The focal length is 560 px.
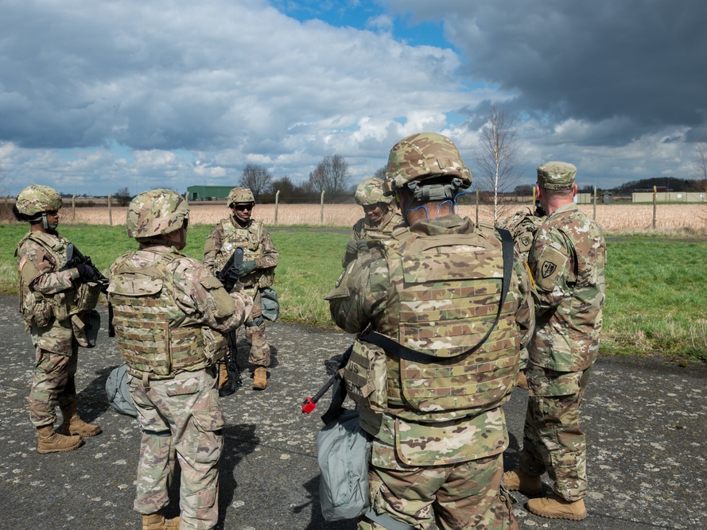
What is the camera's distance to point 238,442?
4.91 meters

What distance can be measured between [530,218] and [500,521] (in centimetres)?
508

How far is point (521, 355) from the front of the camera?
5.00 metres

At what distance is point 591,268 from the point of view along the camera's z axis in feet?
12.2

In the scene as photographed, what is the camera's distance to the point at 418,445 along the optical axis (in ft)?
8.00

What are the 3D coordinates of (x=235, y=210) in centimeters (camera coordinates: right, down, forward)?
(-140, -64, 660)

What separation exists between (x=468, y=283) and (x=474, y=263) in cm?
9

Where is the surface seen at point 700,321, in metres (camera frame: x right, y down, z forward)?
(4.80, 0.78, 7.89)

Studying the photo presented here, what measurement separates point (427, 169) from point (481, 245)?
415 millimetres

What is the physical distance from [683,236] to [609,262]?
10200 mm

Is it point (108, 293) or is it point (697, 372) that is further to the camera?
point (697, 372)

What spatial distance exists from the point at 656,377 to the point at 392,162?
530cm

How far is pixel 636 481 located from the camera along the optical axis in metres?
4.20

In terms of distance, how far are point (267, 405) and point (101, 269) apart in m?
10.9

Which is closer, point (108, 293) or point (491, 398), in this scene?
point (491, 398)

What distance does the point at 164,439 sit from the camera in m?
3.36

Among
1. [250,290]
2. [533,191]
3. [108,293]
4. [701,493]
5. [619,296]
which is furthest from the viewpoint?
[533,191]

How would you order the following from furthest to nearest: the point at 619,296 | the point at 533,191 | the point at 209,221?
1. the point at 209,221
2. the point at 533,191
3. the point at 619,296

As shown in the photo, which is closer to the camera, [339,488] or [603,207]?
[339,488]

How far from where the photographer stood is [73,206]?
33051 mm

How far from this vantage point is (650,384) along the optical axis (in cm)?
622

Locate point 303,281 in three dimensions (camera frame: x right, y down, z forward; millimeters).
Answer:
(-1182, 392, 13127)

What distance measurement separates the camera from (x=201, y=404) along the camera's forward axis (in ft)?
10.9
